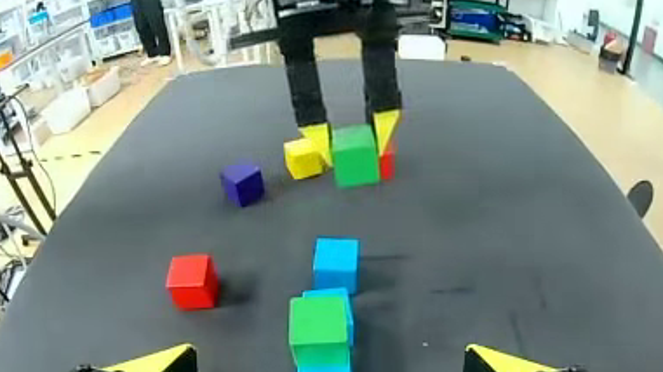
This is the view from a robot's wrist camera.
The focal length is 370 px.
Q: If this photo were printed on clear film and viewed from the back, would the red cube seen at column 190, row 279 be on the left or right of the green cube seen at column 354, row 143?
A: Right.
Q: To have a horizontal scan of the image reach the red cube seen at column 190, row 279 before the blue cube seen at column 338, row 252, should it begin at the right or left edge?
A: Left.
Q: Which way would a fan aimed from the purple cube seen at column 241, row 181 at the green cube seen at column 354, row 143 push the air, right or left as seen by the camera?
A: Right.
